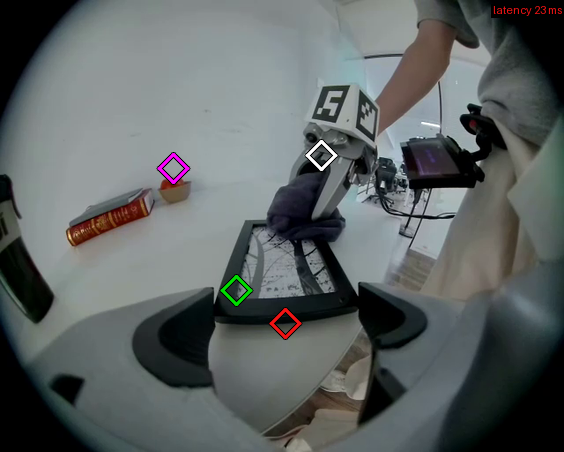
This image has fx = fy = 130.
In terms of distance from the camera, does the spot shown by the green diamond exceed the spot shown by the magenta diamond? Nope
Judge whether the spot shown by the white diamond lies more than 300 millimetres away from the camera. Nope
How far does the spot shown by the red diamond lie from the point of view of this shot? 89 millimetres
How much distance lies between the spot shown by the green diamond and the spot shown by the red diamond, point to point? 48 millimetres
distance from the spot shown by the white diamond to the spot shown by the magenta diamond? 523 millimetres
